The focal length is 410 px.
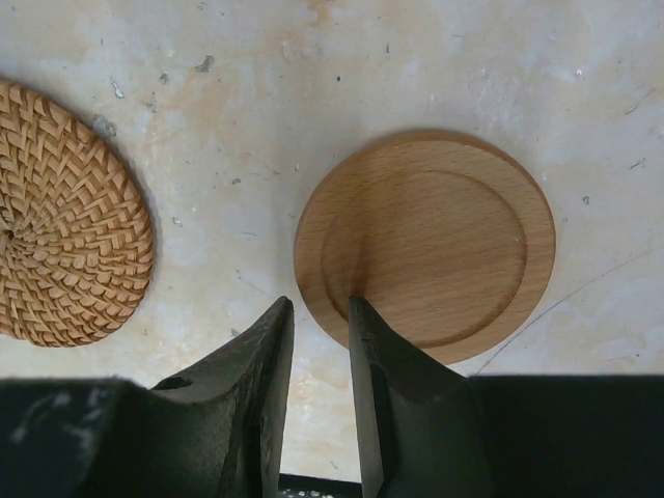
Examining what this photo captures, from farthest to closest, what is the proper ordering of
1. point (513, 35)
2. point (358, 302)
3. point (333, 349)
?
point (333, 349), point (358, 302), point (513, 35)

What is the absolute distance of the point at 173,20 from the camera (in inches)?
4.76

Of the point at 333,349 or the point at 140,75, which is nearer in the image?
the point at 140,75

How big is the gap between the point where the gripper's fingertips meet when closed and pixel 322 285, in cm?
0.8

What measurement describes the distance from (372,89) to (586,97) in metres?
0.064

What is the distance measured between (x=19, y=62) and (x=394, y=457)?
15.9cm

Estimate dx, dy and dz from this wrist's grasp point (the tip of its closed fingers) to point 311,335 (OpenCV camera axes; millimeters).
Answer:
(-4, 14, 17)

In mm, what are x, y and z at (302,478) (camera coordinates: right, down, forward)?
(-15, 115, 205)

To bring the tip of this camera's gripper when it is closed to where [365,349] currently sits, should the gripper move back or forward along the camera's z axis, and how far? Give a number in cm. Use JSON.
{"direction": "back", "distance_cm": 5.0}

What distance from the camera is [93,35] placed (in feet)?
0.408

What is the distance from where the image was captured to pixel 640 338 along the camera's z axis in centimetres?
15.4

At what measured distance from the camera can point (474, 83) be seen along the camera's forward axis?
12.1cm

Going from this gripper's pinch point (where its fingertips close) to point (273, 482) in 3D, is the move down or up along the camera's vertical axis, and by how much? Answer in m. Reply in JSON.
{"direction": "down", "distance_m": 0.038}

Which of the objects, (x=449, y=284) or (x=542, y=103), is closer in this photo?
(x=542, y=103)

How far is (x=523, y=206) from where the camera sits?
0.128 meters

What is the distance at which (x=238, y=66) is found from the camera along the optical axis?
12.5cm

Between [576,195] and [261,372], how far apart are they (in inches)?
4.54

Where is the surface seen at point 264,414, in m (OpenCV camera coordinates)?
(-0.014, 0.034, 0.084)

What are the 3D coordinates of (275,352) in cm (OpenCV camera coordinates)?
(-1.4, 2.5, 10.1)

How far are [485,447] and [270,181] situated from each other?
0.383 feet

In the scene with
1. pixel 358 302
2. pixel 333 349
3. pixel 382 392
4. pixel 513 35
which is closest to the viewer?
pixel 382 392

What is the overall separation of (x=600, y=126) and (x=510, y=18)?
43 millimetres

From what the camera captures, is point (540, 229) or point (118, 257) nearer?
point (540, 229)

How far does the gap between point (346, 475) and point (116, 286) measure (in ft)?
0.460

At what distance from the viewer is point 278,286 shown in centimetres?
15.7

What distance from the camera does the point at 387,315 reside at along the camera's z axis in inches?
6.02

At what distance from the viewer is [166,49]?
124mm
